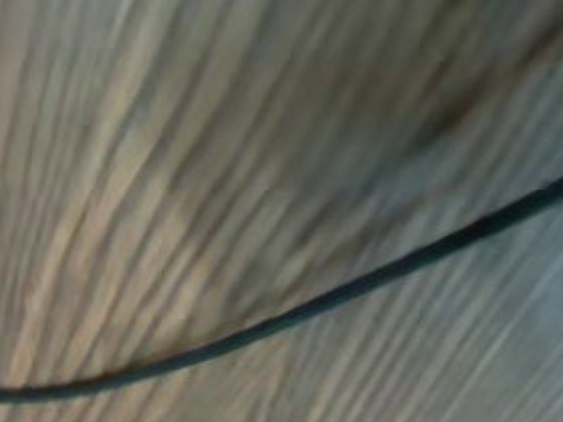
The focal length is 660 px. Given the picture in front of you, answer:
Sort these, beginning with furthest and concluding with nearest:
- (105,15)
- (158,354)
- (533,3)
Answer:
1. (158,354)
2. (105,15)
3. (533,3)

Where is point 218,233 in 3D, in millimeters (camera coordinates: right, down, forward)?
(-16, 6, 172)

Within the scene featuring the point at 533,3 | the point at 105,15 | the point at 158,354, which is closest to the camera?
the point at 533,3

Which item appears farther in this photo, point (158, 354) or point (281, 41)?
point (158, 354)

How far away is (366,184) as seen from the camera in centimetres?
15.7

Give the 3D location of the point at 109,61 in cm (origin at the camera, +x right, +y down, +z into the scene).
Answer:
(-4.1, -3.6, 15.6)

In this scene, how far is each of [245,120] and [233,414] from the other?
9.3 cm

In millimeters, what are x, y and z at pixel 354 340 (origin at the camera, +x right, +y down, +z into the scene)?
(20, 34, 178)

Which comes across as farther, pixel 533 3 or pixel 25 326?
pixel 25 326

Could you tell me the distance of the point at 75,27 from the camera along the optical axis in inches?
6.06

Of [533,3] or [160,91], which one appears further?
[160,91]

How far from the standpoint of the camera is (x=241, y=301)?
180mm

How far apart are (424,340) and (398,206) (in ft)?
0.129

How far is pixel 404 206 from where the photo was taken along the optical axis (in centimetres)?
15.7

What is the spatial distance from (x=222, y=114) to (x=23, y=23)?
5.4cm

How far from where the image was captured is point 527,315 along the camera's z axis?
0.538ft

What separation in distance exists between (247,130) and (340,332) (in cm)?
6.1

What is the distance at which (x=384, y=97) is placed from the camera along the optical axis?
14.6 centimetres

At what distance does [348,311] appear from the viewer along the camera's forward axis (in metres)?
0.174

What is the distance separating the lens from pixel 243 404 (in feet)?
0.647

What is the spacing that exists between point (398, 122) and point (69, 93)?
82 millimetres

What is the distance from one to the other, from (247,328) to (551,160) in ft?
0.298

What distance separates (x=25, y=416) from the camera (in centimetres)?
22.0
